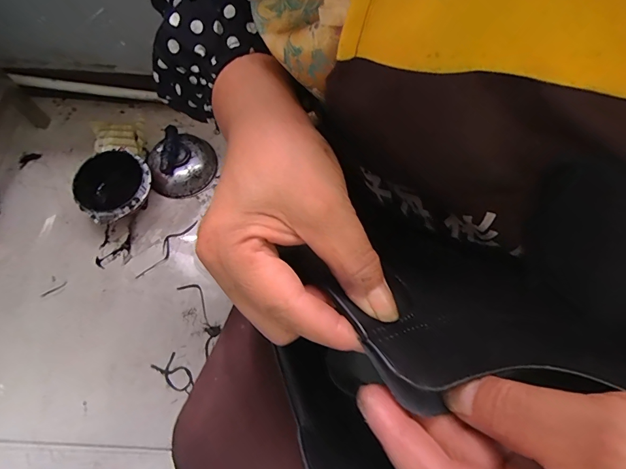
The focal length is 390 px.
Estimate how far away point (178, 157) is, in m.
0.757
